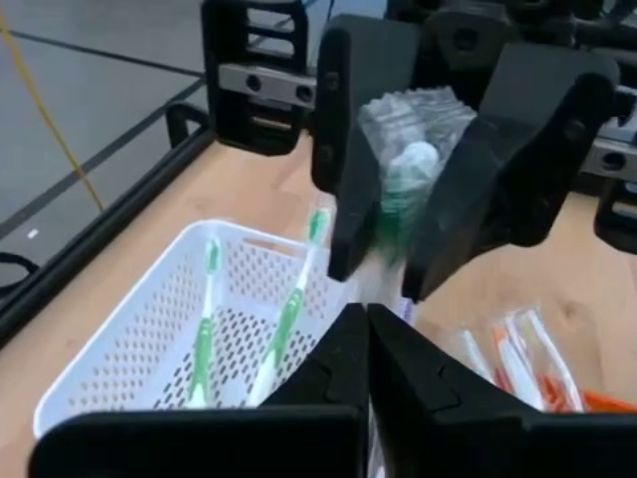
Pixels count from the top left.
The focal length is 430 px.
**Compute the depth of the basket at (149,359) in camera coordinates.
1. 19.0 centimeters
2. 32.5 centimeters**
2

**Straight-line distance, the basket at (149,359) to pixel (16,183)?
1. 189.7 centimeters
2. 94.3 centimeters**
1

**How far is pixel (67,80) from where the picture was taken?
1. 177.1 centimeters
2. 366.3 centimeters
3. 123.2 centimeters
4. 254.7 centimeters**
4

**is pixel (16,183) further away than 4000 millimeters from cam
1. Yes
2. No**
2

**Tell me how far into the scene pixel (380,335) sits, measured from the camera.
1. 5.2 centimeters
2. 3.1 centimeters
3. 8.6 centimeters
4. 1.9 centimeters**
3

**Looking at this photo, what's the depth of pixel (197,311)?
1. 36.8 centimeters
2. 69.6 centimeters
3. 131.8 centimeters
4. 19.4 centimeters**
1

